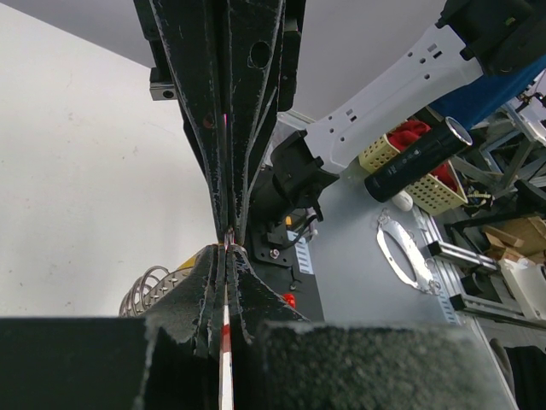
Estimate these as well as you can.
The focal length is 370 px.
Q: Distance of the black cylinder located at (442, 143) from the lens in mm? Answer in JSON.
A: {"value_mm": 702}
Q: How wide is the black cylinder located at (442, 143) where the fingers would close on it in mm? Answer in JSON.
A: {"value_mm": 65}
